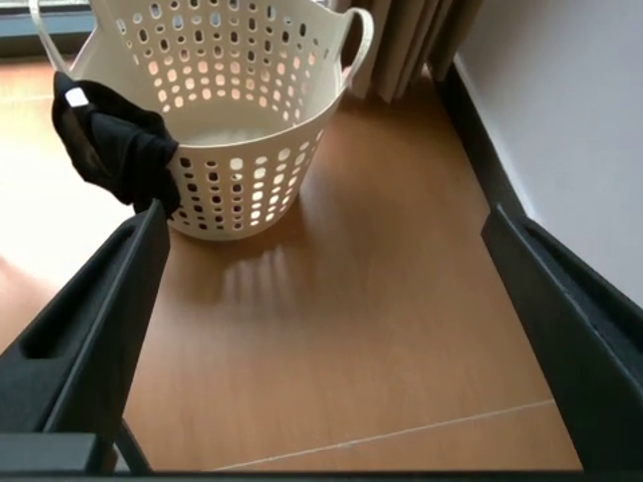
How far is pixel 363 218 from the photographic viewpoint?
885mm

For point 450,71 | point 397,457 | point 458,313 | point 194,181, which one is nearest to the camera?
point 194,181

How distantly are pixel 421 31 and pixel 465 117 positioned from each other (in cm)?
21.7

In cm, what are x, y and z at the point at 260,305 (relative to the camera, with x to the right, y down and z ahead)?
(-10.9, 11.8, 77.5)

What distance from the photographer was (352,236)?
0.864 metres

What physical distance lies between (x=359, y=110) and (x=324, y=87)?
327 millimetres

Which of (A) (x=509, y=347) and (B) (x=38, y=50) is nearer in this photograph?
(A) (x=509, y=347)

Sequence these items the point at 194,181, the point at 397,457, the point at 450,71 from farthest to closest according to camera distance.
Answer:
1. the point at 450,71
2. the point at 397,457
3. the point at 194,181

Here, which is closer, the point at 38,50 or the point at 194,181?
the point at 194,181

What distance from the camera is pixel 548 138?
0.763 m

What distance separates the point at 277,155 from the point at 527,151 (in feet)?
1.640

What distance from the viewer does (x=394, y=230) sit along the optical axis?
88.2 centimetres

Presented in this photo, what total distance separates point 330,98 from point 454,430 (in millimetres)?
584

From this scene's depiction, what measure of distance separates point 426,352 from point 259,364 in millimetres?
299

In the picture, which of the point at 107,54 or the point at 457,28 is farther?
the point at 457,28

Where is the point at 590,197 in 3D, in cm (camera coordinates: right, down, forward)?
(42.1, -6.8, 69.4)

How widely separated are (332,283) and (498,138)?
0.447 metres

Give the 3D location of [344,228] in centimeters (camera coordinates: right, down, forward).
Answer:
(4.8, -2.5, 87.0)

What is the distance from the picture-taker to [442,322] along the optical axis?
0.812 metres

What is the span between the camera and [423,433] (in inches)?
28.54

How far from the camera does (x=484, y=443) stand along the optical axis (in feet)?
2.405

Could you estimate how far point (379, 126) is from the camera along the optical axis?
99.8 centimetres

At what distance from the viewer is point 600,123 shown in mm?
660
